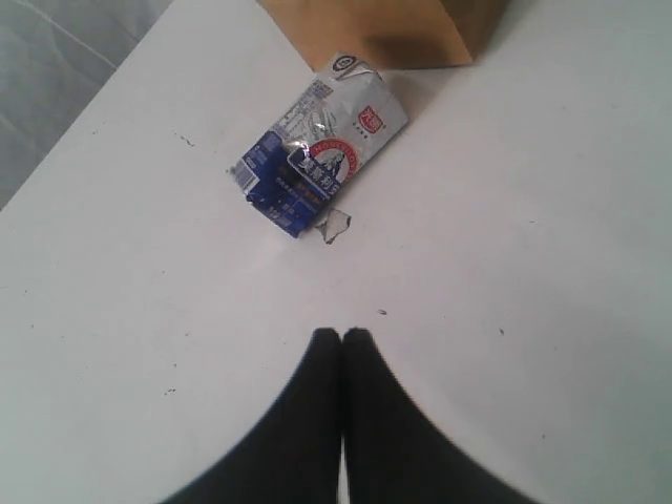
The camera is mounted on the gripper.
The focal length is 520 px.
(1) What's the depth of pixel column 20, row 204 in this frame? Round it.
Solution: 0.63 m.
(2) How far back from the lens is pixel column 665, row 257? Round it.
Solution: 0.20 m.
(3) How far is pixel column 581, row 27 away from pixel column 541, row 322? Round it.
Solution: 0.16 m.
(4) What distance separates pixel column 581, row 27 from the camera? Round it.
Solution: 0.27 m.
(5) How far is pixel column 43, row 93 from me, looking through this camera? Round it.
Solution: 0.70 m.
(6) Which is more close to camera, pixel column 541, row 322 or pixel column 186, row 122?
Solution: Pixel column 541, row 322.
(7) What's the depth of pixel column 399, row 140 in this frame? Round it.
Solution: 0.31 m.
